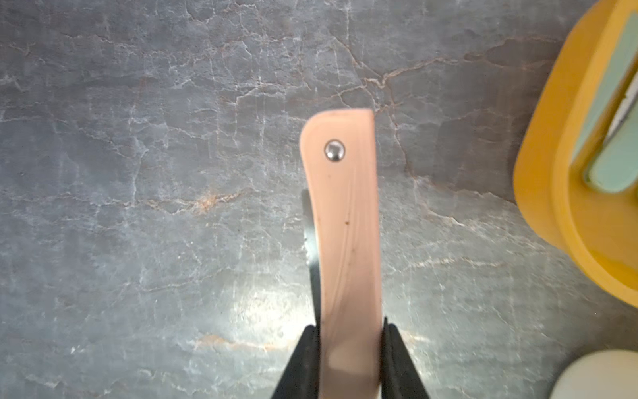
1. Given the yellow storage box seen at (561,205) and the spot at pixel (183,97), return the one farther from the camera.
It's the spot at pixel (183,97).
